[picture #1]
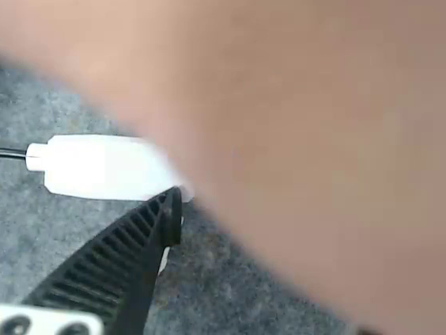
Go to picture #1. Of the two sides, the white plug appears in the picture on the left.
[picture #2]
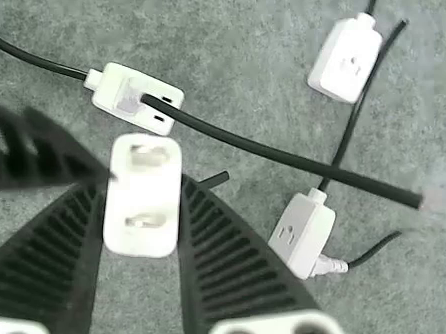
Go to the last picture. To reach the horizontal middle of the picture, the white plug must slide left.
